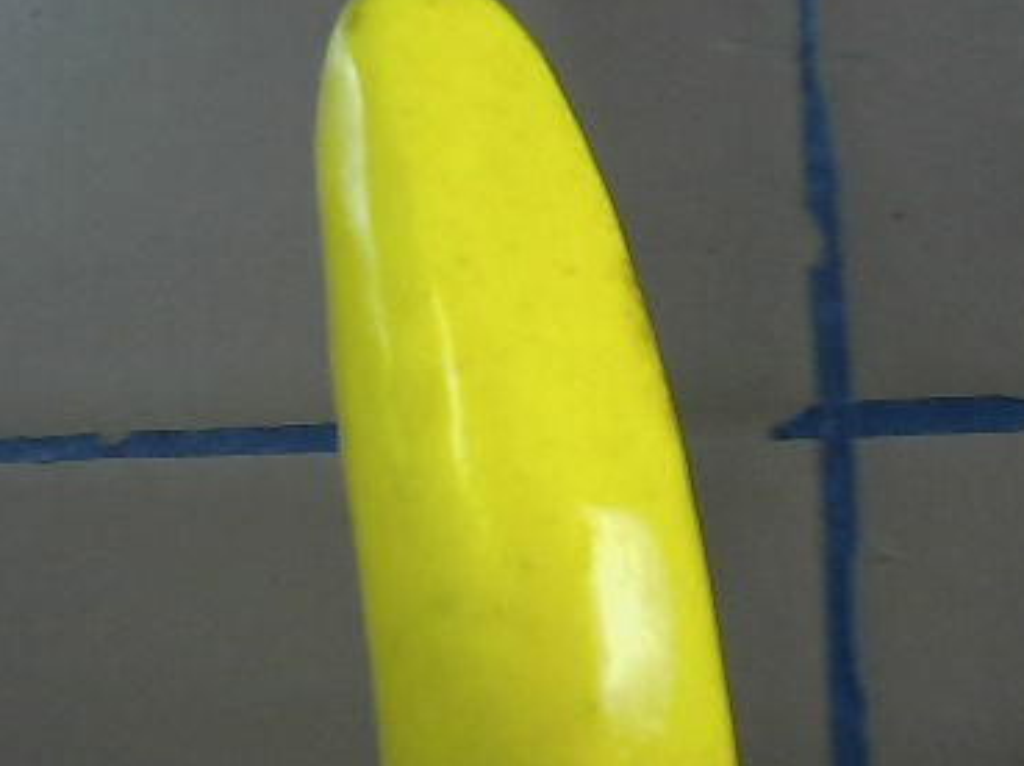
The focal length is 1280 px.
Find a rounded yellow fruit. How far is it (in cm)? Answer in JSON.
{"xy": [542, 631], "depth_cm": 13.3}
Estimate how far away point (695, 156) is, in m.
0.40
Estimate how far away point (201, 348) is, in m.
0.48
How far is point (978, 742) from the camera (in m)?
0.33
